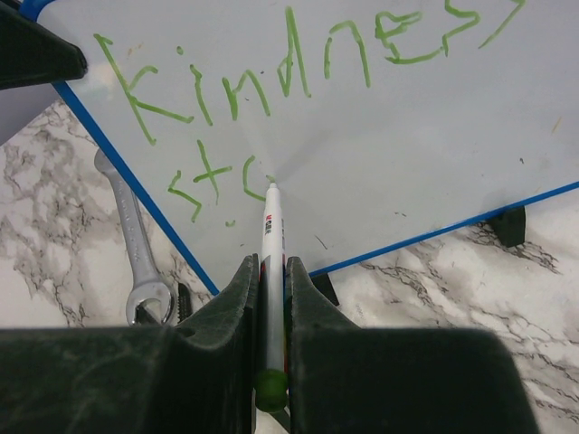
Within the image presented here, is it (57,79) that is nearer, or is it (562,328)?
(57,79)

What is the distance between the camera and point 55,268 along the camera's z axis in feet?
1.118

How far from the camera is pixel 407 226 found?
24.3 centimetres

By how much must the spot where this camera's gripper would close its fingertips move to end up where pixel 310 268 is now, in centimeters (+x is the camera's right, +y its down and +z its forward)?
(1.9, 1.6, 10.6)

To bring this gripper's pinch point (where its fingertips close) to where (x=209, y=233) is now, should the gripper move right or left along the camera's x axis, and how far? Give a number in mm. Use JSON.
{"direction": "left", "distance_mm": 46}

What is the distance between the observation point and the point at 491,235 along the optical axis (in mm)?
267

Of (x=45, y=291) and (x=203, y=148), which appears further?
(x=45, y=291)

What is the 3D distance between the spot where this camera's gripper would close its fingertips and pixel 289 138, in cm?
7.4

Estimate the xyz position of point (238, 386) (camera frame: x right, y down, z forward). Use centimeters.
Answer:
(-1.1, 3.4, 7.1)

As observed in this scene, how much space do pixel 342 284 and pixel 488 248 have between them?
0.112m

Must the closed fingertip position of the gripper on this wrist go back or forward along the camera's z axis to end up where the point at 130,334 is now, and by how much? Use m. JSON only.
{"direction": "back", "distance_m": 0.114}

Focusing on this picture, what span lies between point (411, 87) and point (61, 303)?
341 mm

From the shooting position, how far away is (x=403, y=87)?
0.182 metres

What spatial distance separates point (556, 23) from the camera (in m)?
0.185

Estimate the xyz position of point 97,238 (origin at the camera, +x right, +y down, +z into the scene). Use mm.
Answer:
(-192, 18, 346)

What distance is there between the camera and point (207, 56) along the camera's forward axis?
0.515 feet

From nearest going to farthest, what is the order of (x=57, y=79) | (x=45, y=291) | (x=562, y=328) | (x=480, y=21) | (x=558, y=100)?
(x=57, y=79) → (x=480, y=21) → (x=558, y=100) → (x=562, y=328) → (x=45, y=291)

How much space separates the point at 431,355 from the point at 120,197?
1.230 feet

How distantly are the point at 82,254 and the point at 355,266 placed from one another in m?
0.261

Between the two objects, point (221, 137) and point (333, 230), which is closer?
point (221, 137)

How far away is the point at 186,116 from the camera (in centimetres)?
17.2

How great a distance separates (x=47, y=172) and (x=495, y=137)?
445 millimetres

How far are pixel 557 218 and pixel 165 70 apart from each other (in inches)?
11.17

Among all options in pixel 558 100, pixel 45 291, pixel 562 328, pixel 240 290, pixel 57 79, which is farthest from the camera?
pixel 45 291

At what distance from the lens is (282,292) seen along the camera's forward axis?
0.123 metres

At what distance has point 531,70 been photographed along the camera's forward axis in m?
0.194

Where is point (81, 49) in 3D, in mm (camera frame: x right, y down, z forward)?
(-89, -72, 148)
